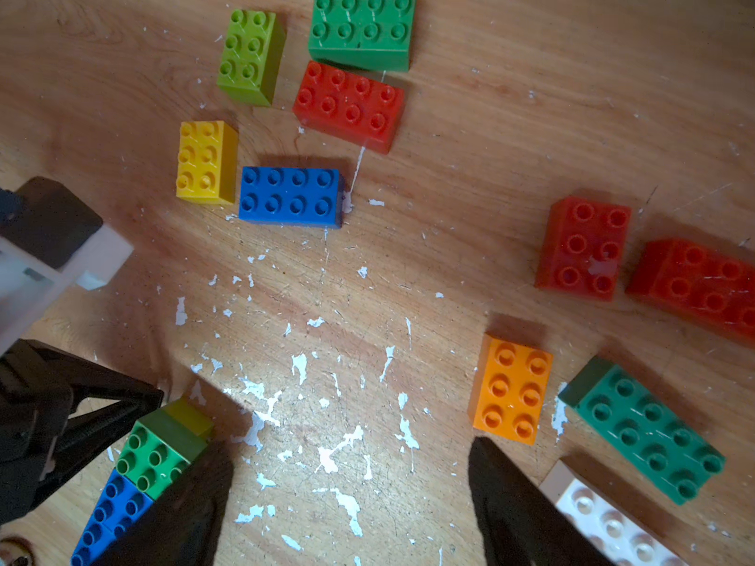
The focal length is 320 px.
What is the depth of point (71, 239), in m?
0.160
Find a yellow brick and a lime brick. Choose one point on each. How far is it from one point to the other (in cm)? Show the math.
Yellow brick: at (208, 142), depth: about 21.4 cm
Lime brick: at (255, 40), depth: about 20.8 cm
Difference across the image: about 6.9 cm
Depth difference = 21.4 - 20.8 = 0.6 cm
Total distance = sqrt(difference across the image^2 + depth difference^2) = sqrt(6.9^2 + 0.6^2) = 6.9 cm
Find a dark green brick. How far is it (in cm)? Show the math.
Position in the image: (667, 451)
Opposite edges: (622, 453), (664, 405)
Apparent size = sqrt((664 - 622)^2 + (453 - 405)^2) = 64 px
Actual size: about 3.0 cm
Depth = focal length * actual size / apparent size = 320 * 3.0 / 64 = 15.0 cm
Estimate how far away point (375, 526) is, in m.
0.202
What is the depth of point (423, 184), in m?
0.204
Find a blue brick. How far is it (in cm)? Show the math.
Position in the image: (287, 195)
Opposite edges: (241, 193), (341, 199)
Apparent size = sqrt((341 - 241)^2 + (199 - 193)^2) = 100 px
Actual size: about 6.6 cm
Depth = focal length * actual size / apparent size = 320 * 6.6 / 100 = 21.1 cm
